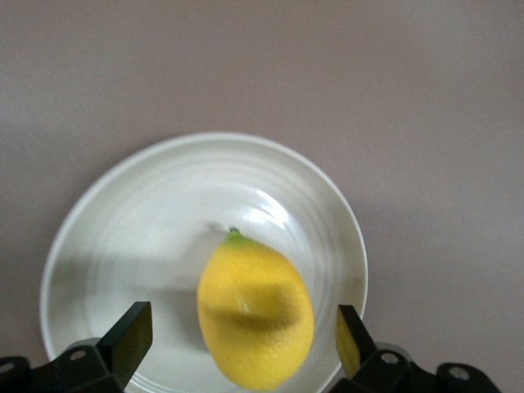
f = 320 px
What lateral correction lines the TCP up with the beige plate located at 123,228?
7.3 centimeters left.

What lateral correction lines the TCP up with the lemon located at 255,315?
0.6 centimeters right.

How far should the end effector advance along its axis to be level with the beige plate located at 123,228?
That'd be 2.5 centimeters.

Looking through the wrist camera, do I go up or down to face the beige plate located at 123,228 head-on?
Up, in its own frame.

